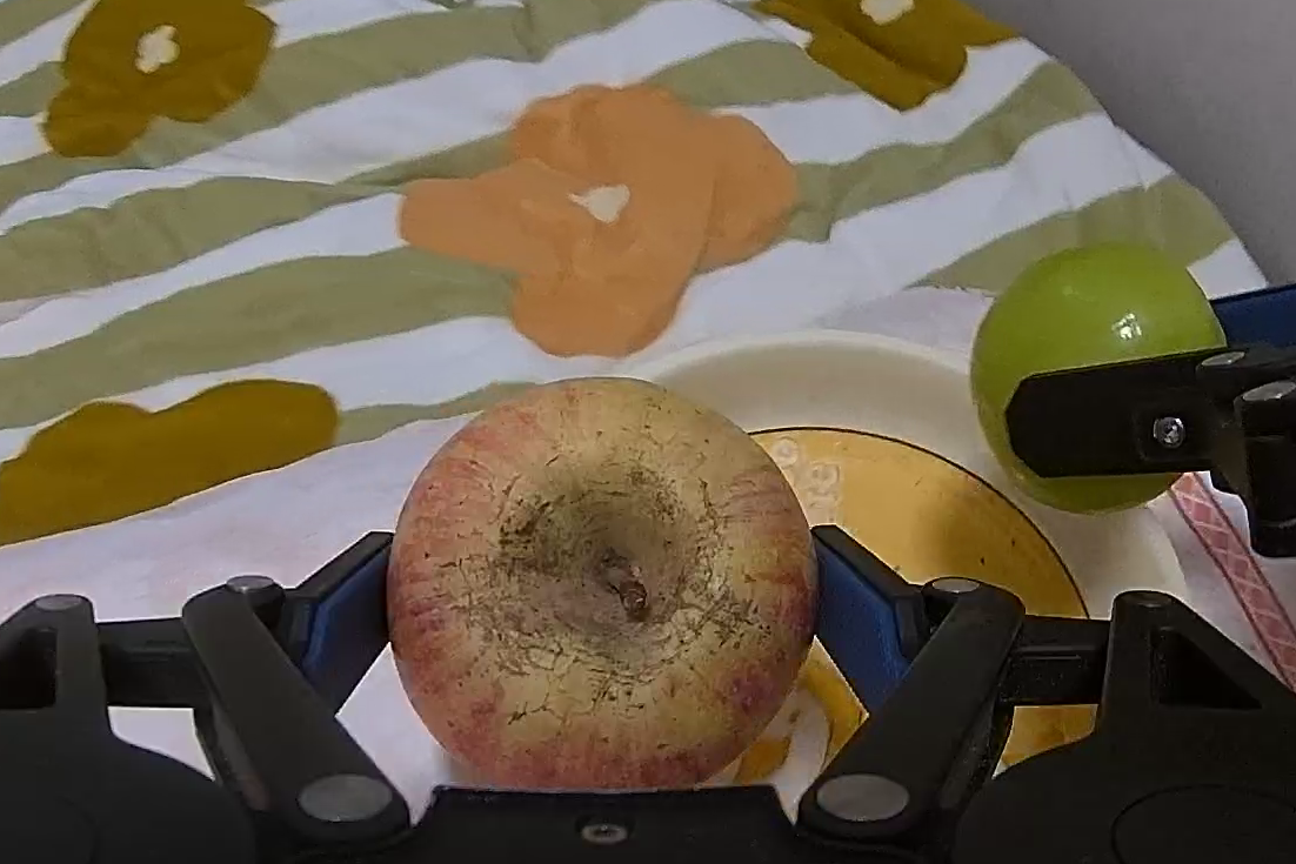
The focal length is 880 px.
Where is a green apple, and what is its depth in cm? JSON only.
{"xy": [1100, 302], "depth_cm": 14.3}
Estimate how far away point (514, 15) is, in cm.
72.0
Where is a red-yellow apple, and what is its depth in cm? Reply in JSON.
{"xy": [603, 562], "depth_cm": 12.1}
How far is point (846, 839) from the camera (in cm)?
5.7
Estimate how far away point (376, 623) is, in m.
0.124
